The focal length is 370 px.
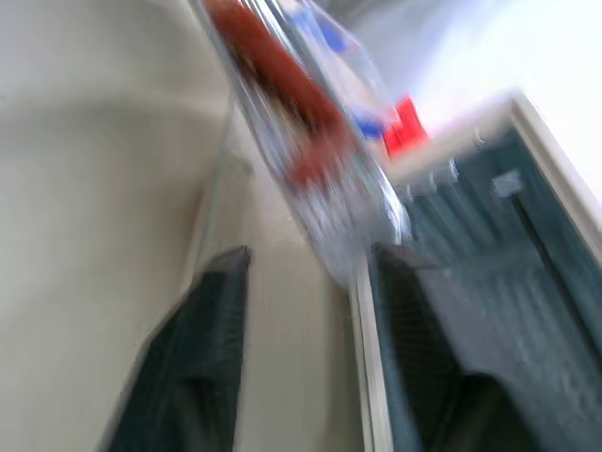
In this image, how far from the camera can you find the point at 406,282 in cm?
7.6

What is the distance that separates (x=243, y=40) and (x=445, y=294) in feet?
0.450

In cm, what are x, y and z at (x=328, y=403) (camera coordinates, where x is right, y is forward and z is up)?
(2.2, 25.0, -12.1)

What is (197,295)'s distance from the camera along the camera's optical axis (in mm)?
74

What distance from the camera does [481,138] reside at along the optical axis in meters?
0.312

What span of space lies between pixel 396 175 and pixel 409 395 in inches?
12.17

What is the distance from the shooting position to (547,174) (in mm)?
250

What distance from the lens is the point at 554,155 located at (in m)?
0.245

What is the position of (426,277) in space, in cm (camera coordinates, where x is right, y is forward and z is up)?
(2.6, 7.4, -1.1)

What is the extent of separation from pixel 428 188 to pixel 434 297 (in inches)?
12.95

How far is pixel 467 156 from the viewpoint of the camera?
0.332 meters

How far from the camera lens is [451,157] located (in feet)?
1.102

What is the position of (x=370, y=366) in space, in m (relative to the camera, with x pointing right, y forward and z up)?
(0.051, 0.256, -0.099)

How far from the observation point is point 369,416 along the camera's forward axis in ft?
0.796

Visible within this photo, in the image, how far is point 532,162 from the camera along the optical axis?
268mm
